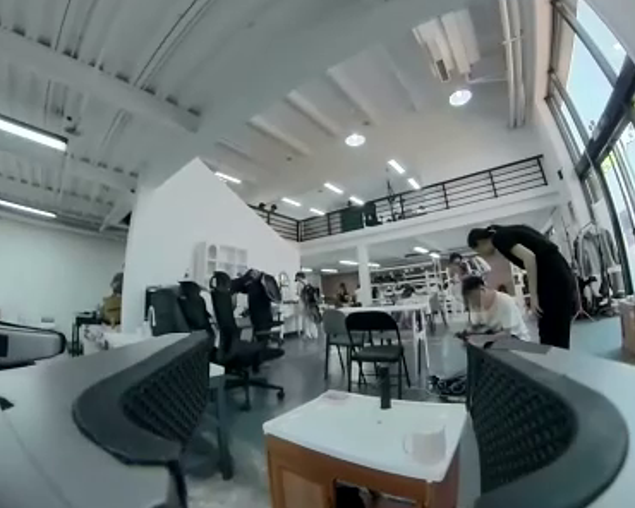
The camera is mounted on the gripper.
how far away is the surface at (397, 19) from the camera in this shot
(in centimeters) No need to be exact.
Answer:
100 centimeters.
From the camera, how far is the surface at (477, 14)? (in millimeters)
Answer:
2783 millimeters.
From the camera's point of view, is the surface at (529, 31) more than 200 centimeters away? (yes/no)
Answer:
Yes.
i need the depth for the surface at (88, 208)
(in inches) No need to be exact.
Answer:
156 inches.
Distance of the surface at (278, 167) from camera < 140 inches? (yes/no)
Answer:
No.
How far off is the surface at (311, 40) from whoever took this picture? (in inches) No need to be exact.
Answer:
49 inches.
